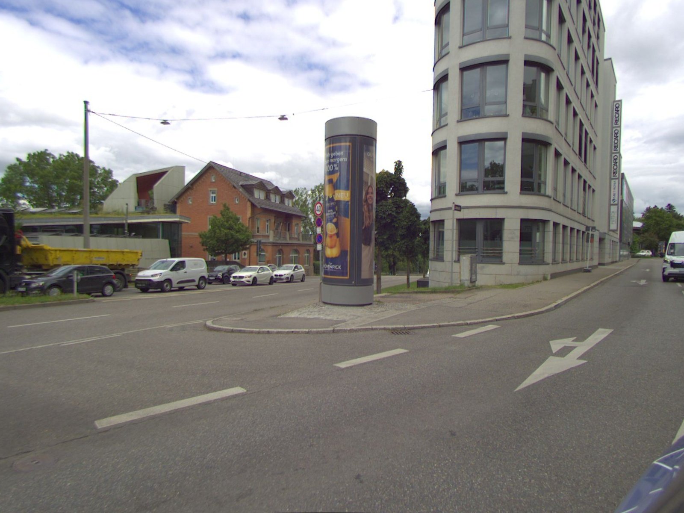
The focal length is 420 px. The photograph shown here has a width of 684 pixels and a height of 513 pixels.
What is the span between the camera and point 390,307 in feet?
36.0

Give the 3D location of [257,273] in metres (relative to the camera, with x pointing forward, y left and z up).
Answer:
(30.20, 6.08, -1.16)

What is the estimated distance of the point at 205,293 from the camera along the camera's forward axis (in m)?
22.0

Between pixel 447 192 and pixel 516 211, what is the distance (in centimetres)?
326

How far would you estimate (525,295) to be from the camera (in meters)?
13.1

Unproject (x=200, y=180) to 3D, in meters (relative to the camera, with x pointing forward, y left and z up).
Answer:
(51.33, 17.40, 9.02)

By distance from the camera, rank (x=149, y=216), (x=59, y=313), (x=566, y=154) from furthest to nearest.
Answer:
1. (x=149, y=216)
2. (x=566, y=154)
3. (x=59, y=313)

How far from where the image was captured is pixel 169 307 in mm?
15706

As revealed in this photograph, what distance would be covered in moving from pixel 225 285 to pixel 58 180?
4254 cm

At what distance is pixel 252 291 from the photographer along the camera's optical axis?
79.9 feet

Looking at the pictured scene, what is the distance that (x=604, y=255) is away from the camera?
4501 cm

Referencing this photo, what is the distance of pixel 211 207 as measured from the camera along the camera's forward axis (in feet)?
167

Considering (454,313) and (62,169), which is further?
(62,169)

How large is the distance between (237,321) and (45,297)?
369 inches

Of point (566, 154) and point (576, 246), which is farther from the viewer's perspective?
point (576, 246)

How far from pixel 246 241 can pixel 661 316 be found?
36.5 m

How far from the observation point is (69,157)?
59991 millimetres

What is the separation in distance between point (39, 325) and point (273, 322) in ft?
20.8

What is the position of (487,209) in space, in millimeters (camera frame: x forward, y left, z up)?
(19696, -6643, 2063)

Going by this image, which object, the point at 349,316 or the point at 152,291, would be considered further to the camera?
the point at 152,291

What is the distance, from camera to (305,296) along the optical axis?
23.4m

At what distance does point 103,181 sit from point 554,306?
68807 mm

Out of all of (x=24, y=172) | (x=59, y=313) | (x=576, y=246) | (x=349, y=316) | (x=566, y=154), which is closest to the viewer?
(x=349, y=316)
